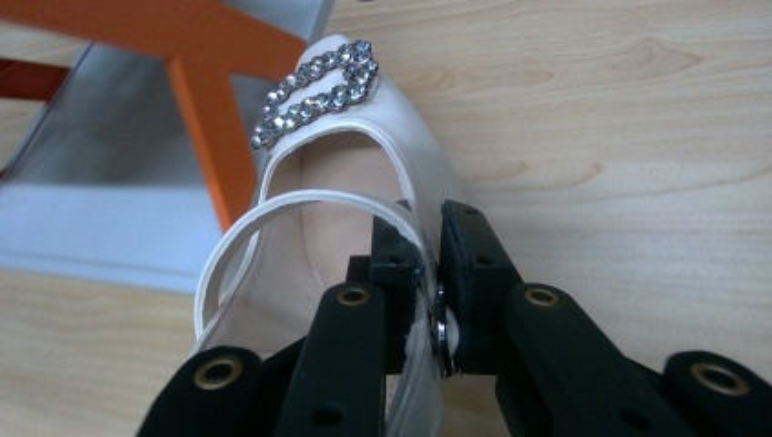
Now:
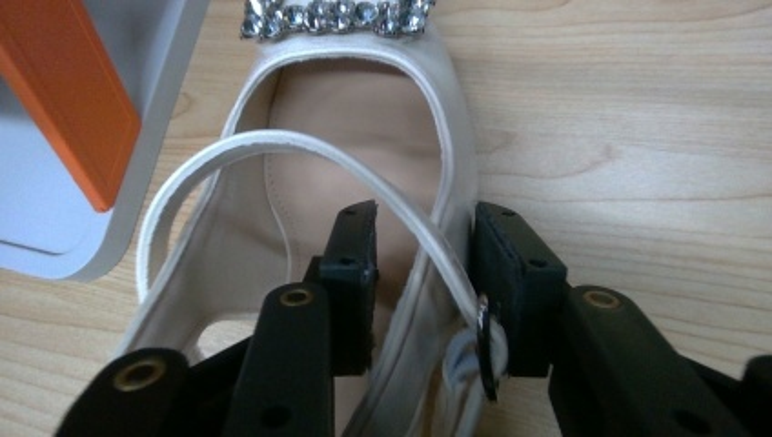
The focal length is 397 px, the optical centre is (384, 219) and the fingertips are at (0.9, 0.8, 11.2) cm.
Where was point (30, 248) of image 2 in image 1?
[177, 274]
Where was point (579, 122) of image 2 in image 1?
[572, 151]
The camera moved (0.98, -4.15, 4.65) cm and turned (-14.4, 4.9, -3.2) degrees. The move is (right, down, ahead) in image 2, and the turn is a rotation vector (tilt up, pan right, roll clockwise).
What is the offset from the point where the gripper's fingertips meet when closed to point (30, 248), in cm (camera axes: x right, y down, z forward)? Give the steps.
In image 1: (177, 274)
Lens distortion: small
With the camera's turn undone = (177, 274) rotated by (14.4, -4.9, 3.2) degrees = (131, 161)
Shift in x = 131 − 30 = 101 px
Pixels from centre = 131 − 384 = -253 px
Depth = (focal length × move right − pixels from centre × move ahead) / shift = (397 × 0.98 − (-253) × 4.65) / 101 = (389.06 − (-1176.45)) / 101 = 1565.51 / 101 = 15.5 cm
Right of the camera ≈ -14.0 cm
Down from the camera ≈ 1.2 cm
From the fingertips = (right, down, depth) − fingertips = (-14.0, 1.2, 15.5) − (0.9, 0.8, 11.2) = (-14.9, 0.4, 4.3) cm
Would closing now pinch that exact spot? no
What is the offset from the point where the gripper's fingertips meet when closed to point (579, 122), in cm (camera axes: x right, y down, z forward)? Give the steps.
In image 1: (572, 151)
Lens distortion: small
With the camera's turn undone = (572, 151) rotated by (14.4, -4.9, 3.2) degrees = (550, 57)
Shift in y = 57 − 122 = -65 px
Pixels from centre = 57 − 219 = -162 px
Depth = (focal length × move down − pixels from centre × move ahead) / shift = (397 × (-4.15) − (-162) × 4.65) / (-65) = (-1647.55 − (-753.3)) / (-65) = -894.25 / (-65) = 13.8 cm
Right of the camera = (x − centre x) × depth / focal length = (579 − 384) × 13.8 / 397 = 6.8 cm
Down from the camera = (y − centre y) × depth / focal length = (122 − 219) × 13.8 / 397 = -3.4 cm
From the fingertips = (right, down, depth) − fingertips = (6.8, -3.4, 13.8) − (0.9, 0.8, 11.2) = (5.9, -4.2, 2.6) cm
Would closing now pinch that exact spot? no
